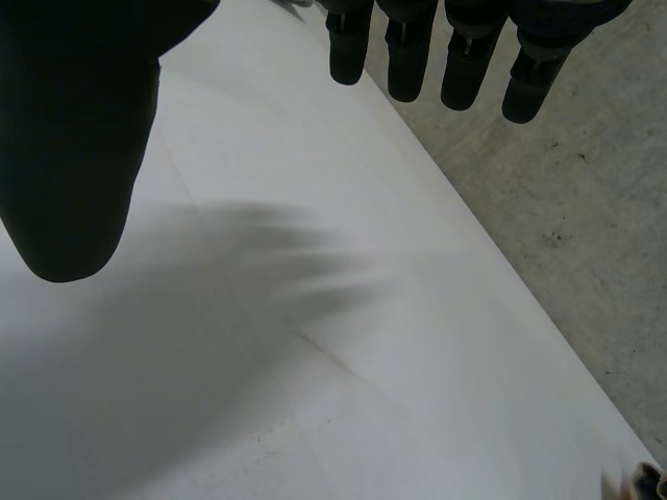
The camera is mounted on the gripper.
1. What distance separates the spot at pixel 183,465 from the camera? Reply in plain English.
Roughly 5.1 inches.
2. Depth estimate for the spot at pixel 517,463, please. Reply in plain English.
Depth: 10.5 inches.
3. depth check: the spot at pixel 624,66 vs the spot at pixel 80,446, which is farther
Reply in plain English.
That would be the spot at pixel 624,66.
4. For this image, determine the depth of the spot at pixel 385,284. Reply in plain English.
Approximately 11.4 inches.
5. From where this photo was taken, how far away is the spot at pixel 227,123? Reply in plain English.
It's roughly 10.8 inches from the lens.
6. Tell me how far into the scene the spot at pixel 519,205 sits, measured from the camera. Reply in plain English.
The spot at pixel 519,205 sits about 24.5 inches away.
